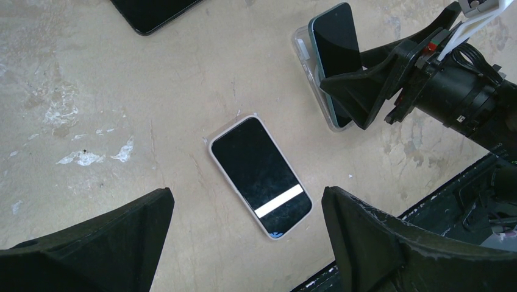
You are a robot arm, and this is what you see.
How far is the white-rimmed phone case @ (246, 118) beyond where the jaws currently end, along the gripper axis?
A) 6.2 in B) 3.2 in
A)
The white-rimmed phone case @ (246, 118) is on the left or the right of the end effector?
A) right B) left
B)
